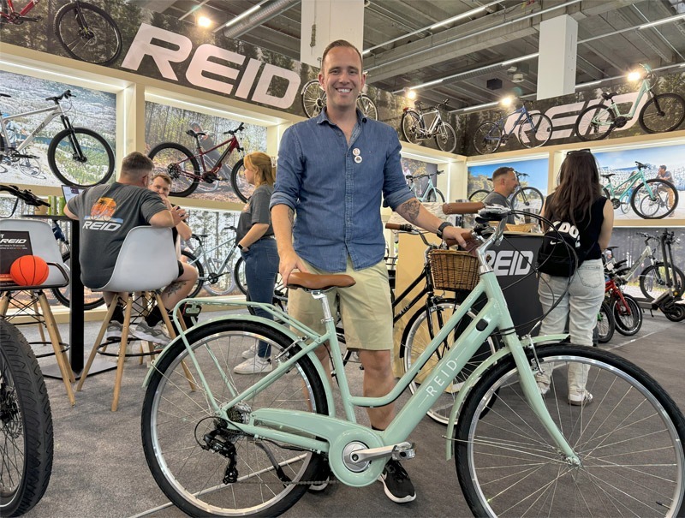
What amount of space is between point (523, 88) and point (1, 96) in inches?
415

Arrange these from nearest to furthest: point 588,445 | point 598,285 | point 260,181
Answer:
1. point 588,445
2. point 598,285
3. point 260,181

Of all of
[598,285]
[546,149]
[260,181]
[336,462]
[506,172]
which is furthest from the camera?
[546,149]

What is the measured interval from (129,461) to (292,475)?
81 cm

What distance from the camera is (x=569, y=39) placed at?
22.8ft

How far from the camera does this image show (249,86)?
635cm

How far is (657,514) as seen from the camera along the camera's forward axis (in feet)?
5.41

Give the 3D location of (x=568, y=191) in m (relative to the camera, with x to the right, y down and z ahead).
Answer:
(1.34, -0.40, 2.67)

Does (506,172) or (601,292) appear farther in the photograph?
(506,172)

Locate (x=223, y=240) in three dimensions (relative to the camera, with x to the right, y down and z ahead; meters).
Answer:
(-1.82, -0.29, 6.84)

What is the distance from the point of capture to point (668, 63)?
9141 millimetres

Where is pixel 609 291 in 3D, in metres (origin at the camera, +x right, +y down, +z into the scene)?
(3.13, 0.38, 5.28)

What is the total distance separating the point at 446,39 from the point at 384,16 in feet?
3.90

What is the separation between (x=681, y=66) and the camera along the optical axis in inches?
344

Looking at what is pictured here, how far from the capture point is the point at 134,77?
5.00 m

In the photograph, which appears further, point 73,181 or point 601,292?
point 73,181

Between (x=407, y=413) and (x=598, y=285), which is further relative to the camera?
(x=598, y=285)

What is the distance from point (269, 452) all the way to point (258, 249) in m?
1.78

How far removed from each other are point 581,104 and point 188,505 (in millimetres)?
8469

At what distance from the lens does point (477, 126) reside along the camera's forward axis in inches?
368

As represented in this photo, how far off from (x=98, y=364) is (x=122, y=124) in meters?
3.17

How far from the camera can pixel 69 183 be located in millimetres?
5129

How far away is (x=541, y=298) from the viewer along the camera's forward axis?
9.46 feet
